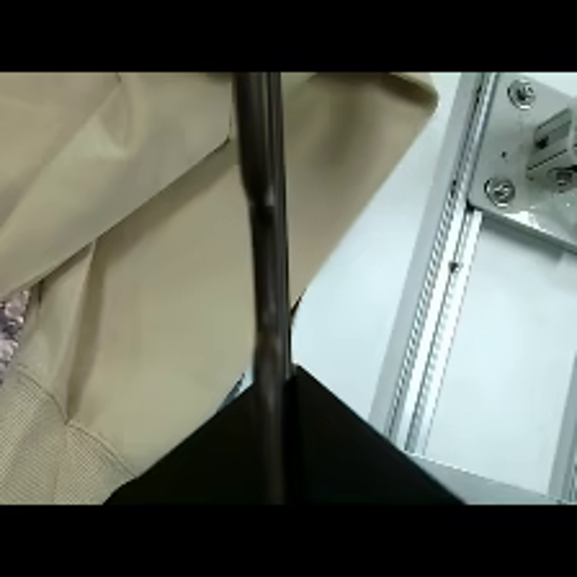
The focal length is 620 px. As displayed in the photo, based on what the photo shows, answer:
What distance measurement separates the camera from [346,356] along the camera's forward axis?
0.367 m

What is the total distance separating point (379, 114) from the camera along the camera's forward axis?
38.7 centimetres

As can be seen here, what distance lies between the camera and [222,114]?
0.344 m

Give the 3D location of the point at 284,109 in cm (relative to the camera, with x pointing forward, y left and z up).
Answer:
(37.4, -0.9, 11.4)

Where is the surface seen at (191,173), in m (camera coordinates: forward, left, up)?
(0.355, 0.045, 0.071)

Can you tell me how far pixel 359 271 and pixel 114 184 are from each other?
152mm

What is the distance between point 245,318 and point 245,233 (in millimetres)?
50

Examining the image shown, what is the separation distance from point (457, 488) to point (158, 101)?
0.919 ft

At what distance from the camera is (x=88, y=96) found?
0.344 meters

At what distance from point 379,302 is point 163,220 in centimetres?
13.8

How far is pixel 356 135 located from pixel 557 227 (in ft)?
0.460

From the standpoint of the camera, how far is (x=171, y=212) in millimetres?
351

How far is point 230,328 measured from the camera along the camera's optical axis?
35.1cm

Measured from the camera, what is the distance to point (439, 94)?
40.3cm

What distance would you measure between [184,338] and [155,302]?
0.025 meters

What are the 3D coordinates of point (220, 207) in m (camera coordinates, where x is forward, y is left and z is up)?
(0.358, 0.029, 0.052)

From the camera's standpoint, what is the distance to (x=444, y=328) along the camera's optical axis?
37.9 centimetres

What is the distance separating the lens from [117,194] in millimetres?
321
